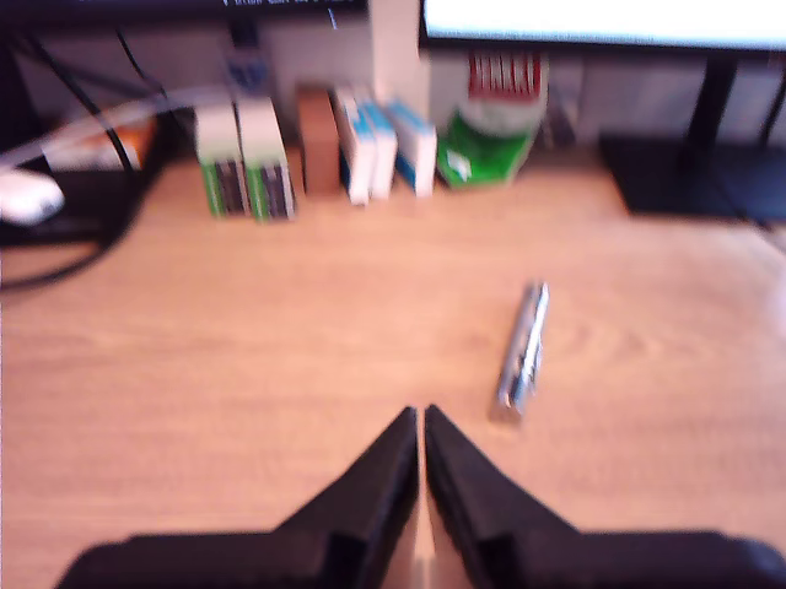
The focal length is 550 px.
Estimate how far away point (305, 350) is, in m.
0.319
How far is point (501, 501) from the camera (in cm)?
8.7
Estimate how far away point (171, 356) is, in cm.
31.1
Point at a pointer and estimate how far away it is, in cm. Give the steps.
Position in the image: (522, 351)
Opposite edges: (507, 348), (542, 356)
Size in the image = sqrt((542 - 507)^2 + (356 - 348)^2) = 36 px
Physical size ≈ 1.9 cm
Distance = focal length * physical size / size in the image = 550 * 1.9 / 36 = 29.0 cm
